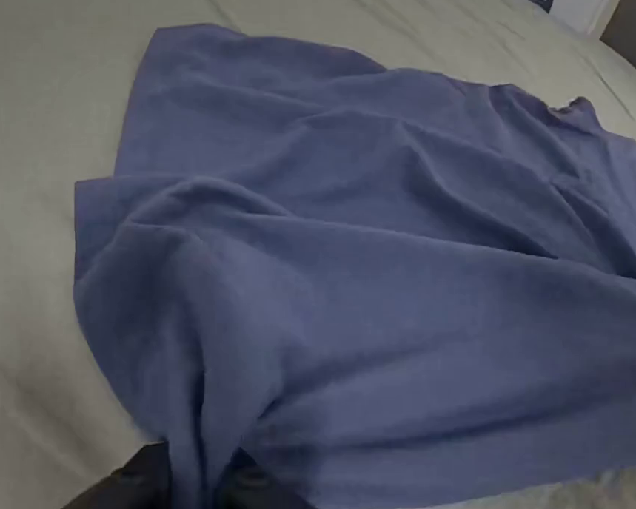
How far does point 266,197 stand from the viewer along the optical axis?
21.4cm

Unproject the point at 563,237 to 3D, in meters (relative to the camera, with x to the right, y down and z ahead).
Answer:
(0.170, -0.013, 0.263)

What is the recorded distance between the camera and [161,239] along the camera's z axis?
16.2cm

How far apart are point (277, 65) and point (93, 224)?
0.652ft

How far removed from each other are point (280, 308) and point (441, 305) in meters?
0.083

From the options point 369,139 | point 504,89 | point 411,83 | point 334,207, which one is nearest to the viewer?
point 334,207

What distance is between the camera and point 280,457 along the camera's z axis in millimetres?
139

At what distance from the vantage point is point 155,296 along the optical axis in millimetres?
152

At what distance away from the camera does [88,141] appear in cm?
20.6

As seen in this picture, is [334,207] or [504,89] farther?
[504,89]

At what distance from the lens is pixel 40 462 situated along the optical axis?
0.116m

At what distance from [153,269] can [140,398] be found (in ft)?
0.168

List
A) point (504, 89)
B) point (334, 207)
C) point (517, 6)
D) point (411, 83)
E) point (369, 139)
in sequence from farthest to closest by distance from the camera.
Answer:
point (517, 6), point (504, 89), point (411, 83), point (369, 139), point (334, 207)

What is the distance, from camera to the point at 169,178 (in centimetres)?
19.9

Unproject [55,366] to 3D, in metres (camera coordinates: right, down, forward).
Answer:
(-0.101, 0.045, 0.137)

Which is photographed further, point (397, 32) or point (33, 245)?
point (397, 32)

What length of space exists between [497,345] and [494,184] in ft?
0.394

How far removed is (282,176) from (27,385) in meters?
0.164

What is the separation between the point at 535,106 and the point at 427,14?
21.0 centimetres

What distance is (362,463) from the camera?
152 mm

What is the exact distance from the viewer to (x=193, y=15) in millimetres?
327

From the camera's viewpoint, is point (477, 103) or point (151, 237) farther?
point (477, 103)

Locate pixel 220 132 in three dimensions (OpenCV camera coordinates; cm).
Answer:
(-5.6, -7.4, 24.1)
